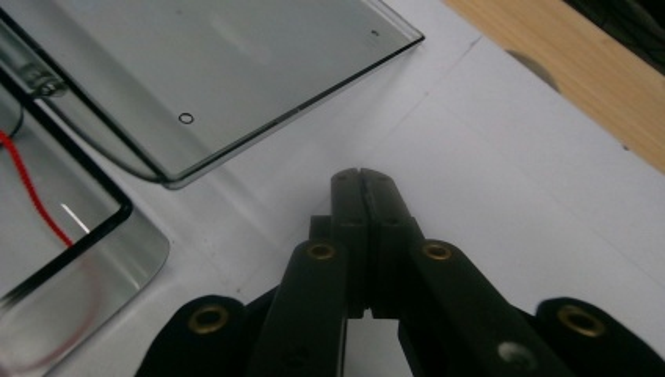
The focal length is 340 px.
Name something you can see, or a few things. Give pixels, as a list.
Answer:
- red cord (33,195)

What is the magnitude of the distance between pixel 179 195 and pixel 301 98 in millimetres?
54

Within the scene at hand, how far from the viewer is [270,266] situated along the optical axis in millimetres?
101

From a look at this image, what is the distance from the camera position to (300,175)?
0.366ft

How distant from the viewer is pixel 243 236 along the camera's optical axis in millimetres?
103

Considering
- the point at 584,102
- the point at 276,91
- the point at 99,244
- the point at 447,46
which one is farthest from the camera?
the point at 584,102

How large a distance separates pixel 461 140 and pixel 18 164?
14.5 centimetres

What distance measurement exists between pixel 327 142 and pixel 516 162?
7.9 centimetres

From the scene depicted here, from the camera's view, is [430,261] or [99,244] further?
[99,244]

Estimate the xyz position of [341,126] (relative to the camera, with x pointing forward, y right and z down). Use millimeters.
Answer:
(120, 3, -22)

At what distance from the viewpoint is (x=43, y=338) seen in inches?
3.32

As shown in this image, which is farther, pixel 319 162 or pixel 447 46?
pixel 447 46

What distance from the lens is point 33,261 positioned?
9.0 centimetres

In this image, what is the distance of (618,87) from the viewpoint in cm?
19.1

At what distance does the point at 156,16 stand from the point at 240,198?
0.077 metres

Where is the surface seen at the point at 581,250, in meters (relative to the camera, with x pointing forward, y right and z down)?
(0.126, 0.092, 0.023)

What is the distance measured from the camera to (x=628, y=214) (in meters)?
0.136

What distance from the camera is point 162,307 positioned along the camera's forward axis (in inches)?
3.64
